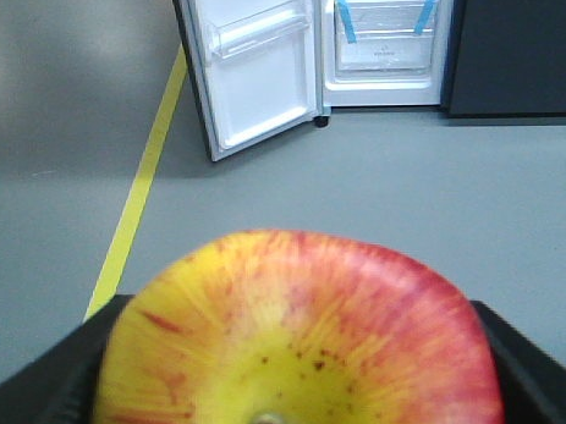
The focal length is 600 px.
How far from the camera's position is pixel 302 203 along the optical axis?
1.655 m

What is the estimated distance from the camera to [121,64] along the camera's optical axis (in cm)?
222.4

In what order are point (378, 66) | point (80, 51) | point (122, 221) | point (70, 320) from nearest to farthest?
point (70, 320), point (122, 221), point (378, 66), point (80, 51)

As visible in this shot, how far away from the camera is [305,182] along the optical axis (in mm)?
1710

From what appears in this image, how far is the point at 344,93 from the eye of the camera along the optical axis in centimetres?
187.0

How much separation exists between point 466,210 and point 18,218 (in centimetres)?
122.3

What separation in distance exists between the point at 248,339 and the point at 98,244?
5.244 ft

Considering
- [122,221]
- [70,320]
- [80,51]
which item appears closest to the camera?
[70,320]

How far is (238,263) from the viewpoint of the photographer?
9.7cm

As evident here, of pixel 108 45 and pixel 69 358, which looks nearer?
pixel 69 358

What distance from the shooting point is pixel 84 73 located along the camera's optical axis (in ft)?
7.215

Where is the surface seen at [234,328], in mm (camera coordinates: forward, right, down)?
(91, -7, 17)

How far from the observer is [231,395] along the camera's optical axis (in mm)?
88

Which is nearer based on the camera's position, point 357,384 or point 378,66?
point 357,384

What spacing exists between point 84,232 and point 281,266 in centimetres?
163.9

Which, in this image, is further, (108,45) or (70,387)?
(108,45)

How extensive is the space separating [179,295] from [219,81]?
1.507 metres

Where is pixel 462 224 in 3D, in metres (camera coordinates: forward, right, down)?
(1.557, 0.466, 0.032)

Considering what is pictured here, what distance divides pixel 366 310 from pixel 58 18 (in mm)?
2722

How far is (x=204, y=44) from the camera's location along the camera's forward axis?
1.440m

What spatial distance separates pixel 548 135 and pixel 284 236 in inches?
73.03

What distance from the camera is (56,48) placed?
2.347 m

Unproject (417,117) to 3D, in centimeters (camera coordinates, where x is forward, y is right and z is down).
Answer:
(187.1, 42.1, -29.5)
